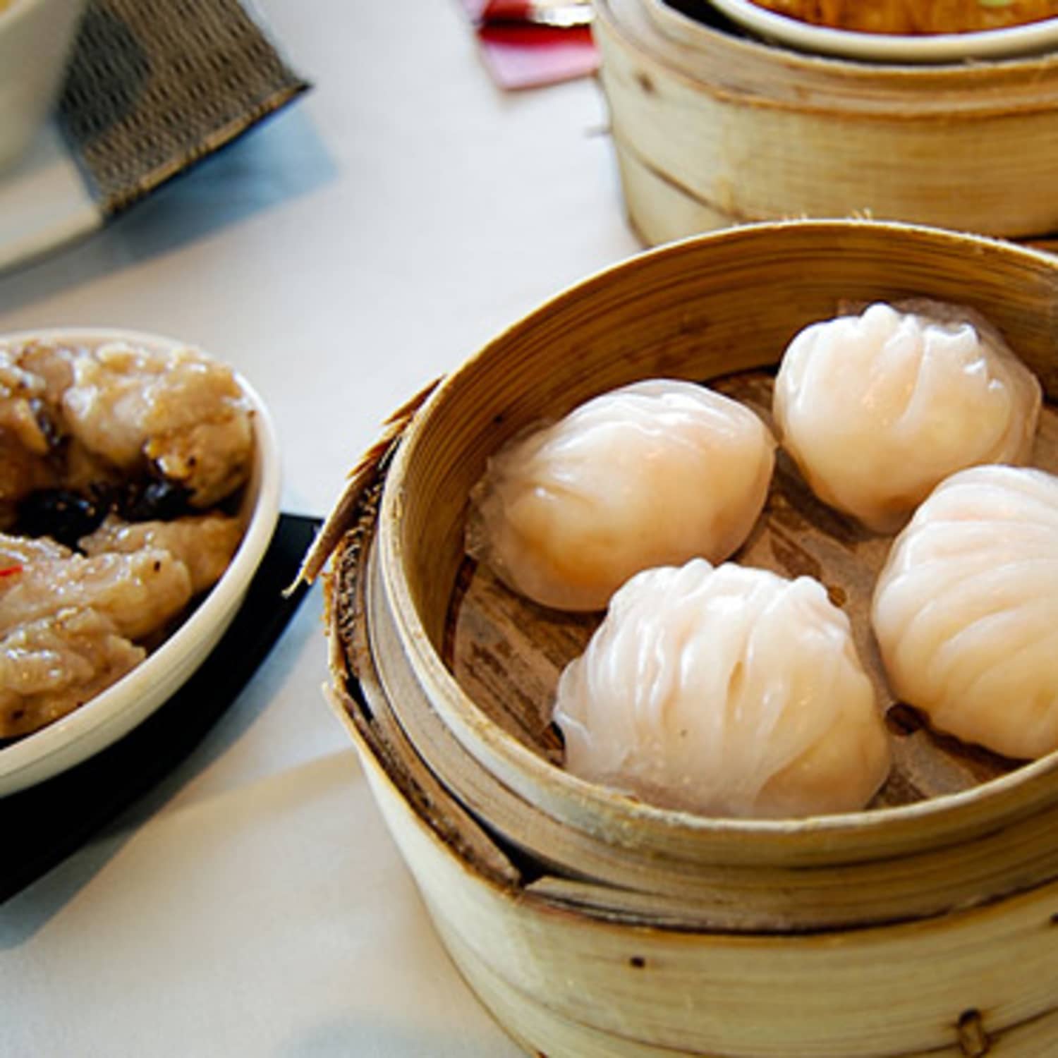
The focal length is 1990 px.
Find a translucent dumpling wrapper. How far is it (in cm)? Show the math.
Pixel: (725, 698)
Edge pixels: (566, 666), (884, 727)
Size in the image = sqrt((884 - 566)^2 + (727 - 666)^2) = 324 px
True size ≈ 5.2 cm
Depth = focal length * true size / size in the image = 1990 * 5.2 / 324 = 31.9 cm
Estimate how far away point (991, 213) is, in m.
0.406
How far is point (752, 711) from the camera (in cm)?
31.6
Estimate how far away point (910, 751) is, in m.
0.333
